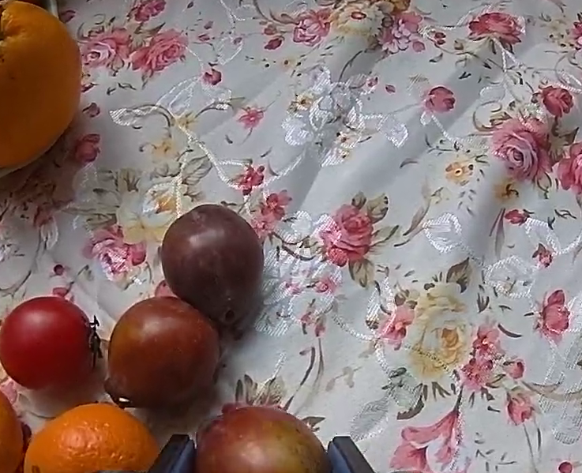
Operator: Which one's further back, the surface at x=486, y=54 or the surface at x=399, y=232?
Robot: the surface at x=486, y=54
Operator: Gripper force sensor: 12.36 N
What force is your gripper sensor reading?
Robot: My gripper force sensor reads 12.36 N.
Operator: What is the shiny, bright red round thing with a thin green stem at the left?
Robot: A tomato
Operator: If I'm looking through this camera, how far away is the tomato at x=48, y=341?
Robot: 0.178 m
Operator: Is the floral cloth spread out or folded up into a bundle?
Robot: The floral cloth is spread out.
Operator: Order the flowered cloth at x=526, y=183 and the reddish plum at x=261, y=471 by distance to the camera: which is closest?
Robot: the reddish plum
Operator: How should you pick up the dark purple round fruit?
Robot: Grip it gently around its sides so that it doesn't bruise or roll away.
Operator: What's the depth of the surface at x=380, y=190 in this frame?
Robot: 0.220 m
